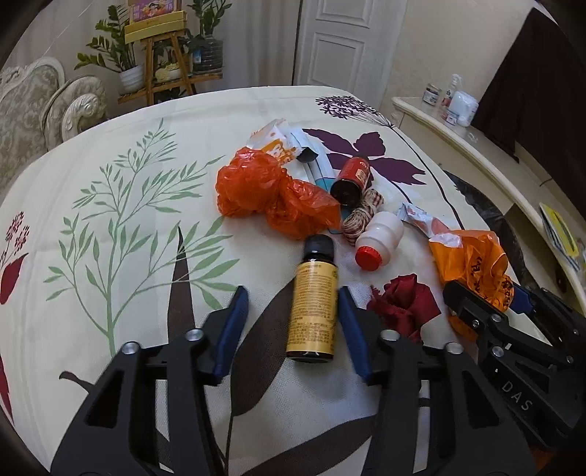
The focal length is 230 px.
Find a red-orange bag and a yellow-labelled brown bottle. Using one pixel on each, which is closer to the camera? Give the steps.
Red-orange bag: at (253, 184), depth: about 12.3 cm
Yellow-labelled brown bottle: at (312, 321), depth: about 10.0 cm
Depths: 10.0 < 12.3
Answer: yellow-labelled brown bottle
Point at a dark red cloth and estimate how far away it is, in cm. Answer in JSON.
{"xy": [407, 304], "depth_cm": 10.4}
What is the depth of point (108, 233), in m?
0.136
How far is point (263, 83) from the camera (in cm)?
170.3
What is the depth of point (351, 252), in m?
0.150
